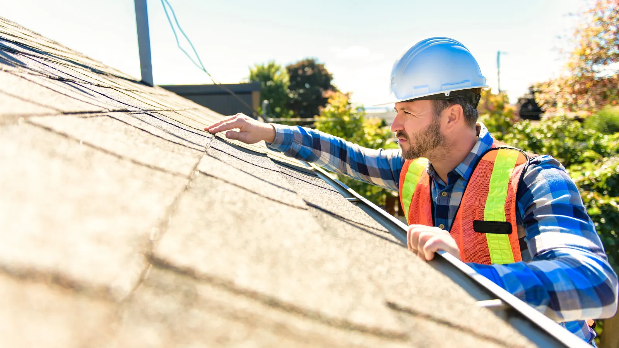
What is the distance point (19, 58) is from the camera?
1.59 meters

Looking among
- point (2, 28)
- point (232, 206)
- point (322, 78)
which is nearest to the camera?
point (232, 206)

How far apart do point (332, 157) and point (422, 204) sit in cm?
92

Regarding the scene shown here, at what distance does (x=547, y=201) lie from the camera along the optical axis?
1.74 m

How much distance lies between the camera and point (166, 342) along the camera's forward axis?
0.45 m

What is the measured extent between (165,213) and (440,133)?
2193 mm

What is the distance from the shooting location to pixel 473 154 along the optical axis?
244cm

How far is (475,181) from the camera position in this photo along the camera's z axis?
2.19 metres

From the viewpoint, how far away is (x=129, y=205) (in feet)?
2.21

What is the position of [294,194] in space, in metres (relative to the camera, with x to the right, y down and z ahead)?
(-0.05, 0.07, 1.22)

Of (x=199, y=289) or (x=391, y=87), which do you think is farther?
(x=391, y=87)

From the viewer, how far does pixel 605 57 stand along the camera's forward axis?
9.12 meters

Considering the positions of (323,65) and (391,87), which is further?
(323,65)

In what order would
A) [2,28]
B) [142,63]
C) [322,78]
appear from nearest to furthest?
[2,28] < [142,63] < [322,78]

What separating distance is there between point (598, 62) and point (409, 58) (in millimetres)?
9938

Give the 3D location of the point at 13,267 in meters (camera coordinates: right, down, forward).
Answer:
(-0.38, 0.12, 0.45)

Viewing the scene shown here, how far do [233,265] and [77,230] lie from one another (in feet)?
0.83

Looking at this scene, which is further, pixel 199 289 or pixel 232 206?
pixel 232 206

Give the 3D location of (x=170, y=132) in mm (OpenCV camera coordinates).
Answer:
(-559, -166, 1422)

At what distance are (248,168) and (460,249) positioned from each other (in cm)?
151

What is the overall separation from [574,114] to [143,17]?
36.9ft

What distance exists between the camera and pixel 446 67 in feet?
7.95

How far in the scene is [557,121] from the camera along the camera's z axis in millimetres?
8477
